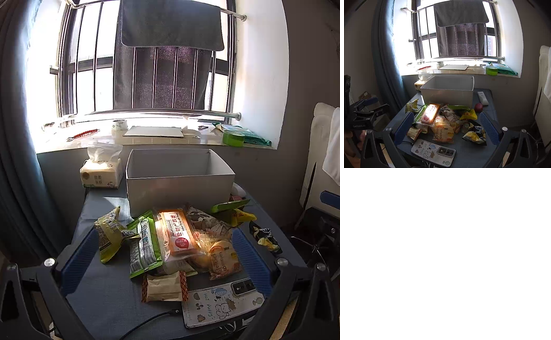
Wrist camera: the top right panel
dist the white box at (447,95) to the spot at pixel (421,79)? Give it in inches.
Around 13.5 in, point to point.

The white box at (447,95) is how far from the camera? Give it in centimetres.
It's 40.6 cm away.

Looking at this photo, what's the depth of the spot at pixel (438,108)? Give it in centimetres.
Its depth is about 37.3 cm.

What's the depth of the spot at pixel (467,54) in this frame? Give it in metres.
About 0.912 m from the camera.

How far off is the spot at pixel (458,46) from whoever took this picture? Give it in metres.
That's 0.892 m.

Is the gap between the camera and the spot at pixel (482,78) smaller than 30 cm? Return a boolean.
False

